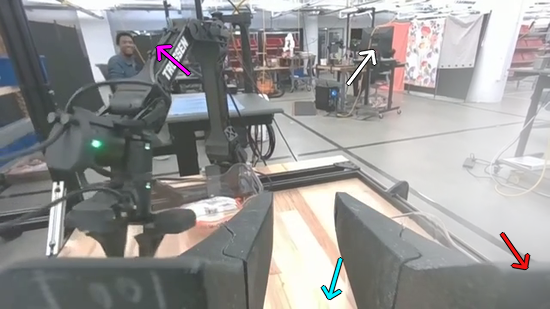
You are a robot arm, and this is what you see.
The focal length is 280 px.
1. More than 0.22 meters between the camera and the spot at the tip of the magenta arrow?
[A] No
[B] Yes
[B]
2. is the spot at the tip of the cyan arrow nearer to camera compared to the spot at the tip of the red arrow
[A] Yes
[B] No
[B]
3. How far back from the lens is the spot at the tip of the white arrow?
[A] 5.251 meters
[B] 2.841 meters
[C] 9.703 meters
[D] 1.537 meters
[A]
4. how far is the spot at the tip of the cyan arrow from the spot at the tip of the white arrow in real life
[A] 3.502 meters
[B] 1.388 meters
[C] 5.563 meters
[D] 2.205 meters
[C]
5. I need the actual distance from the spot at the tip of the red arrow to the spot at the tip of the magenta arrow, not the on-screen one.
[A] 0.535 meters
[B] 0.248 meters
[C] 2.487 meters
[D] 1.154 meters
[A]
